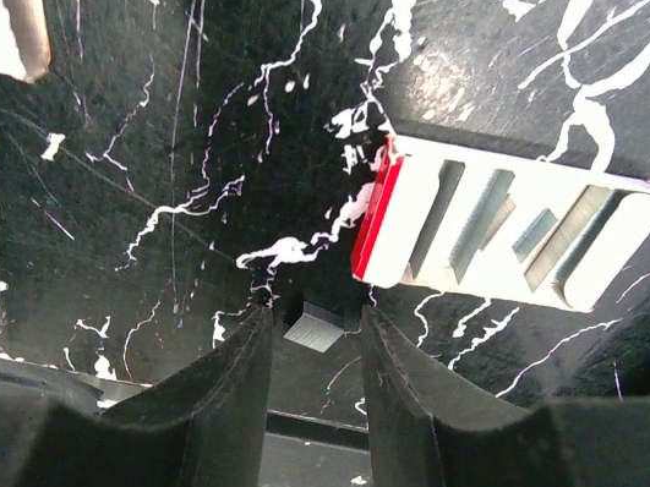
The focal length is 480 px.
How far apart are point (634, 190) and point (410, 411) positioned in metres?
0.086

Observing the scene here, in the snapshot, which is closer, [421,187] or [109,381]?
[421,187]

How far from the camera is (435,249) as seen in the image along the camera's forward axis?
12.4 centimetres

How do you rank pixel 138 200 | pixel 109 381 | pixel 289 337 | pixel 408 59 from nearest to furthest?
pixel 408 59 → pixel 138 200 → pixel 289 337 → pixel 109 381

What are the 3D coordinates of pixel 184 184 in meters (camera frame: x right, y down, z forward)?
(-0.035, -0.015, 0.119)

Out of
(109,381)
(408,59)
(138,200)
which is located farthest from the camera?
(109,381)

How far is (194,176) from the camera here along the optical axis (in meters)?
0.118

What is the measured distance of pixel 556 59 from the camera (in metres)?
0.102

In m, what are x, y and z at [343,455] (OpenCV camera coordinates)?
(0.008, 0.096, 0.215)

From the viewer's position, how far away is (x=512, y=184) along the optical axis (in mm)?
112

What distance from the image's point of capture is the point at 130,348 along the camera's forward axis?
6.25 inches

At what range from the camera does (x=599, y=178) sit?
11.7 centimetres

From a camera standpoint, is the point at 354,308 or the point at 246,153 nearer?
the point at 246,153

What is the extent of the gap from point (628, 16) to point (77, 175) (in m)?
0.127

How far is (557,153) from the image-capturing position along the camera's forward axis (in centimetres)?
11.6

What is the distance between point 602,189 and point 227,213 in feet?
0.311

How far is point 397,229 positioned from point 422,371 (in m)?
0.036

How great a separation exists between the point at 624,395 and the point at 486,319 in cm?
7.7

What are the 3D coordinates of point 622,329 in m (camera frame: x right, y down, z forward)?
(0.098, 0.029, 0.157)

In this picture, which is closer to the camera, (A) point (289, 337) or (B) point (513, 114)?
(B) point (513, 114)

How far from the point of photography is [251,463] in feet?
0.334

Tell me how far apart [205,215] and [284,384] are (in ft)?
0.254

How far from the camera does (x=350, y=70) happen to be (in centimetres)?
10.3
